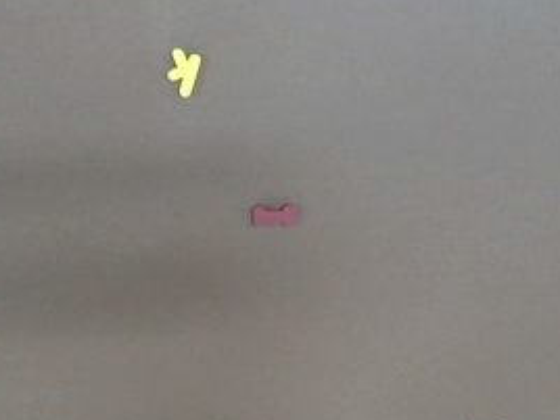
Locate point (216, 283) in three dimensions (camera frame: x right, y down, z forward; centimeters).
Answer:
(-5.1, 5.8, 65.7)

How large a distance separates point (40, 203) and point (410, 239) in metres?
0.295

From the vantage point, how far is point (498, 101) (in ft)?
2.031

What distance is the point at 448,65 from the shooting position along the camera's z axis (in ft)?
2.012

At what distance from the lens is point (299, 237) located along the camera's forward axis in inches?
25.47

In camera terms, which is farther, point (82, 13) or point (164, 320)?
point (164, 320)

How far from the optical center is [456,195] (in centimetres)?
63.7

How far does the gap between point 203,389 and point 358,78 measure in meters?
0.284

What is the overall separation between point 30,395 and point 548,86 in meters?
0.488

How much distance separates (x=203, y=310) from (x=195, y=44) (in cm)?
21.3

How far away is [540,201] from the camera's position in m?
0.637

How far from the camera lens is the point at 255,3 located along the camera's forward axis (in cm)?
60.5

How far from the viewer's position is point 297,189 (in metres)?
0.638

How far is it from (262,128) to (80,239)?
0.562ft

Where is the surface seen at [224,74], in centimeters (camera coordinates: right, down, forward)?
(-4.2, -10.5, 61.8)

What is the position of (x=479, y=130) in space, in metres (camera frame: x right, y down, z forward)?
(0.155, -0.062, 0.625)

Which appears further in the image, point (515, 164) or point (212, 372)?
point (212, 372)

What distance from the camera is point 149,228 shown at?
2.125 ft

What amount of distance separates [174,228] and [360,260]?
15.0 cm

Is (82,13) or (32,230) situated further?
(32,230)

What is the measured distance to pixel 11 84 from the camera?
623 mm
